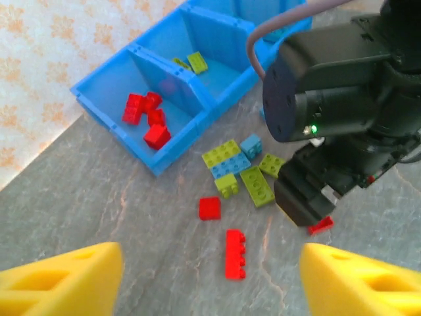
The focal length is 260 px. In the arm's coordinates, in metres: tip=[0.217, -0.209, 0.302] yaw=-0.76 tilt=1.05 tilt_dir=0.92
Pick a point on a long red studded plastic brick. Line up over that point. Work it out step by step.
Long red studded plastic brick: pixel (235, 253)
Where the gripper would land: (259, 308)
Gap right in the image ≈ -0.024 m
Gap up in the image ≈ 0.063 m
Image right, in the arm's axes = (cos(yaw), sin(yaw)) = (cos(-0.76), sin(-0.76)) = (0.725, -0.689)
Image up, in the arm's axes = (-sin(yaw), cos(yaw)) = (0.689, 0.725)
Move = gap right × image right + gap up × image up = -0.024 × (0.725, -0.689) + 0.063 × (0.689, 0.725) = (0.026, 0.062) m
Goal = tip + move = (0.217, -0.209) + (0.026, 0.062) = (0.243, -0.147) m
Length of the move = √(0.026² + 0.062²) = 0.067 m
Lined up before the move (within 0.02 m)? 0.067 ≥ 0.02, so no
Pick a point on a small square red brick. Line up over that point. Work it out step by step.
Small square red brick: pixel (209, 208)
Where the gripper would land: (259, 308)
Gap right in the image ≈ -0.061 m
Gap up in the image ≈ 0.135 m
Image right, in the arm's axes = (cos(yaw), sin(yaw)) = (cos(-0.76), sin(-0.76)) = (0.725, -0.689)
Image up, in the arm's axes = (-sin(yaw), cos(yaw)) = (0.689, 0.725)
Move = gap right × image right + gap up × image up = -0.061 × (0.725, -0.689) + 0.135 × (0.689, 0.725) = (0.049, 0.140) m
Goal = tip + move = (0.217, -0.209) + (0.049, 0.140) = (0.266, -0.069) m
Length of the move = √(0.049² + 0.140²) = 0.148 m
Lined up before the move (within 0.02 m)? 0.148 ≥ 0.02, so no
